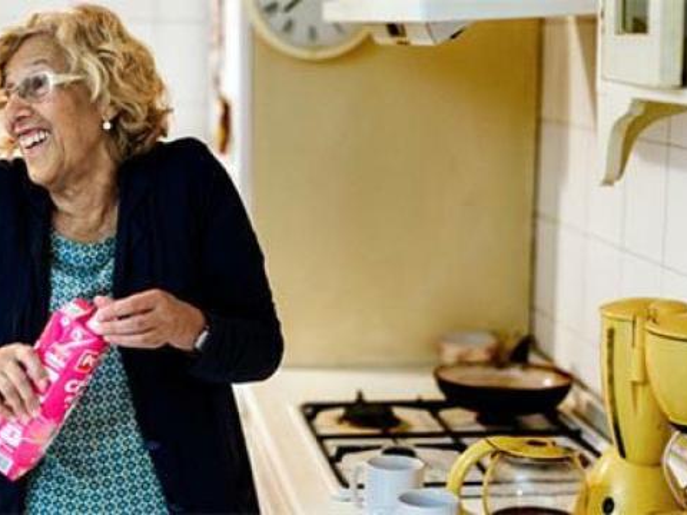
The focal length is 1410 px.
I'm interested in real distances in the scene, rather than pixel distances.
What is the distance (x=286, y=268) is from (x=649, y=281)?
799 millimetres

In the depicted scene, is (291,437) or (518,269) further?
(518,269)

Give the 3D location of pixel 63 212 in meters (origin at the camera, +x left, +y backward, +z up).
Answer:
(0.38, -1.91, 0.06)

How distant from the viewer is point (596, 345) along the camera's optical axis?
2.46 meters

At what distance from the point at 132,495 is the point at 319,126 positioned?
41.5 inches

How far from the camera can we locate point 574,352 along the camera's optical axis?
2587 millimetres

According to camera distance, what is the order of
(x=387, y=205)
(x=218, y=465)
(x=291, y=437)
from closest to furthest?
(x=218, y=465) < (x=291, y=437) < (x=387, y=205)

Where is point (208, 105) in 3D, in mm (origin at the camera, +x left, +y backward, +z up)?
(231, -2406, 261)

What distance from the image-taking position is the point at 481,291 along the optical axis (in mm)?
2814

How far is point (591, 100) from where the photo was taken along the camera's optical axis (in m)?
2.49

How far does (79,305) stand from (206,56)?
822mm

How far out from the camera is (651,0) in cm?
142

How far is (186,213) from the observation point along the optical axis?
1.91 m

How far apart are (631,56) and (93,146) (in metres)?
0.76

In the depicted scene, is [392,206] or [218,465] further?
[392,206]

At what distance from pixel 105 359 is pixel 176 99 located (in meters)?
0.64

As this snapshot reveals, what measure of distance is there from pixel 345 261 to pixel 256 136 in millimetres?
301

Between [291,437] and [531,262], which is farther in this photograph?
[531,262]

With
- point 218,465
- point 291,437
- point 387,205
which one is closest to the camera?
point 218,465

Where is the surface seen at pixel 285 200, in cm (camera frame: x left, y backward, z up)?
(11, -273, 11)

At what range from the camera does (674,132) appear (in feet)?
6.84

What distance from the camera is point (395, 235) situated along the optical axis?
2776mm

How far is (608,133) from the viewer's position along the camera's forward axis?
5.55 ft
